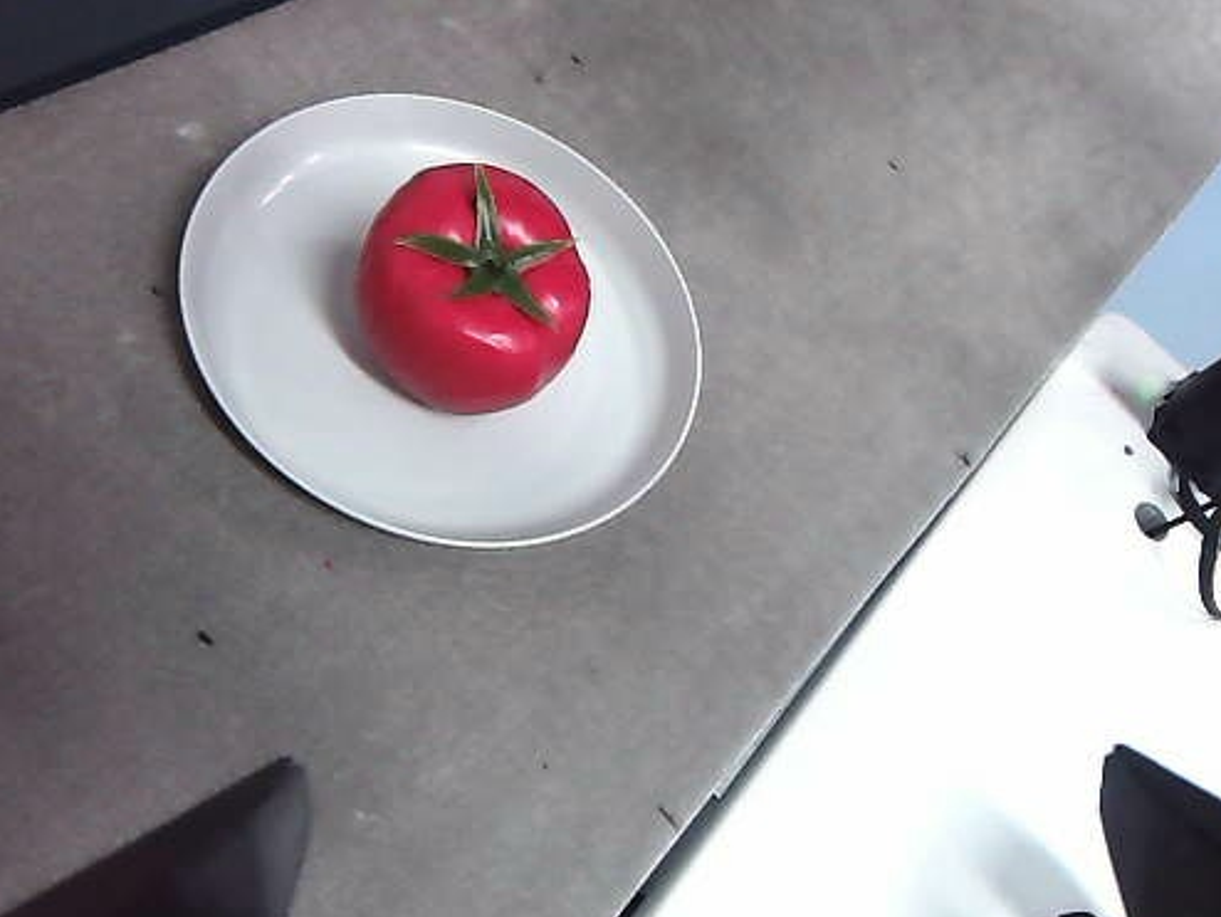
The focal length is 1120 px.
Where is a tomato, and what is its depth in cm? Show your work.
Position in the image: (473, 287)
Edge pixels: (385, 205), (555, 374)
Size in the image = sqrt((555 - 385)^2 + (374 - 205)^2) = 240 px
True size ≈ 7.5 cm
Distance = focal length * true size / size in the image = 1120 * 7.5 / 240 = 35.0 cm
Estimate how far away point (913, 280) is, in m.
0.540
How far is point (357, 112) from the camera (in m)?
0.423
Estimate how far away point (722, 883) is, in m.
0.387
